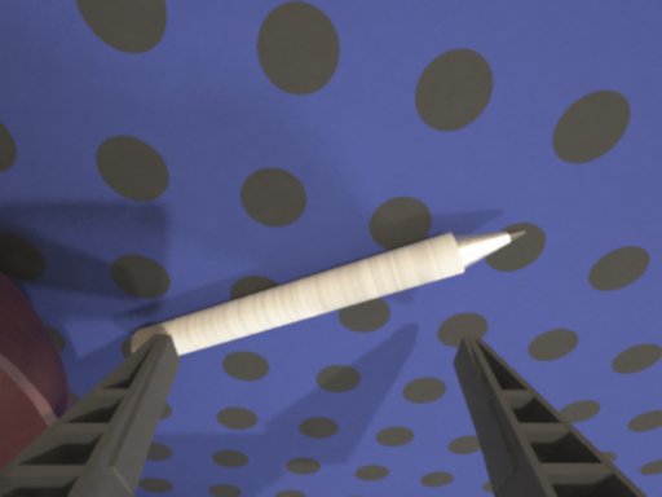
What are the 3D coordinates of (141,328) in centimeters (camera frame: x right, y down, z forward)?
(-6.1, 2.6, 11.6)

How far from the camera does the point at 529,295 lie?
0.364 feet

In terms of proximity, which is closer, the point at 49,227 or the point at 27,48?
the point at 27,48

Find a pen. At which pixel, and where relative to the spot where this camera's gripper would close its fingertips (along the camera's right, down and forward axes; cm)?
[330, 290], offset (0.3, -1.6, -0.3)

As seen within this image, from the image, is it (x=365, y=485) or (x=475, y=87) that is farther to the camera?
(x=365, y=485)

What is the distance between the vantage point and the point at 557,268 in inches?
4.13

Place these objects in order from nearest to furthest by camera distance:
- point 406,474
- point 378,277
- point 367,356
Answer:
1. point 378,277
2. point 367,356
3. point 406,474

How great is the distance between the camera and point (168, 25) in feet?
0.229

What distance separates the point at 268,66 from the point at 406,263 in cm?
5.5

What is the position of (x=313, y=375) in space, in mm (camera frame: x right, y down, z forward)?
(-6, 46, 131)

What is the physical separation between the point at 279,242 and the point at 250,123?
0.032 meters

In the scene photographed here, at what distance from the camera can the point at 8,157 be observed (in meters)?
0.084

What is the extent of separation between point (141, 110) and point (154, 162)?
0.012 m

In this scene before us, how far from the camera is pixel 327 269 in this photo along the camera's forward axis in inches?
4.09

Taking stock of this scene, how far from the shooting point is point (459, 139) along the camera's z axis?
3.27 inches

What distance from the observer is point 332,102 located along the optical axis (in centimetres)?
7.8

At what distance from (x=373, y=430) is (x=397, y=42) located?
14.3 centimetres

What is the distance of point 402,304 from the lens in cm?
11.2
